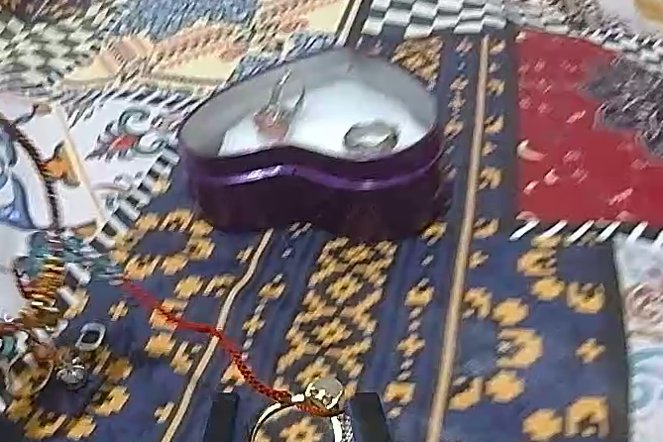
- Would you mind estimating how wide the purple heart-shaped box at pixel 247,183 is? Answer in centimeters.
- Something like 9.0 centimeters.
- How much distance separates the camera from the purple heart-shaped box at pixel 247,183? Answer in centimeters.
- About 21.3 centimeters.
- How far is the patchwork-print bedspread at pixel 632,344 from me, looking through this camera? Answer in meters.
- That's 0.152 meters.
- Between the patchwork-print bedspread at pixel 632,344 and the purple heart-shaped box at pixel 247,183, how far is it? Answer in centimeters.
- My estimate is 13.7 centimeters.
